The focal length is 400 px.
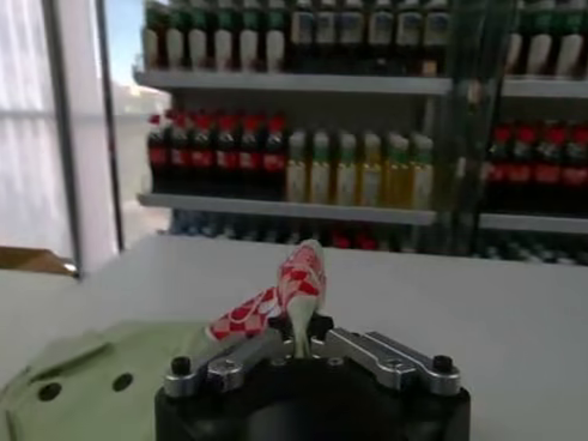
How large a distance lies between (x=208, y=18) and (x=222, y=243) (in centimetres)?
77.7

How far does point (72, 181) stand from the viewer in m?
1.886

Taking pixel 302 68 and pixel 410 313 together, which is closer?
pixel 410 313

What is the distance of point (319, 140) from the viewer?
1146 mm

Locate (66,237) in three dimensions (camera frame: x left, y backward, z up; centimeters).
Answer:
(119.4, -200.6, -9.1)

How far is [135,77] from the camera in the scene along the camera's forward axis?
1.151 m

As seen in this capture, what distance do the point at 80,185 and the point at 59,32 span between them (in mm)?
690

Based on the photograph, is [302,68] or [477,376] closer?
[477,376]

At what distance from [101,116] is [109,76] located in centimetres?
86.5

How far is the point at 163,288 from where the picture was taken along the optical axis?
497mm

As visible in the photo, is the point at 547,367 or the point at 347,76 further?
the point at 347,76

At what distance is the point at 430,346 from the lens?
40.7 cm

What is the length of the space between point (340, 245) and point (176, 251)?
0.680 m

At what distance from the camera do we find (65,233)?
6.563 ft

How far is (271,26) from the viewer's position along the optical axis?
1098 millimetres

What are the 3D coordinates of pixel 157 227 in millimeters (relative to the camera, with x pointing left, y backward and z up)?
(610, -1737, -30)

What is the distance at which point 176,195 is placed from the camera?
1182 mm
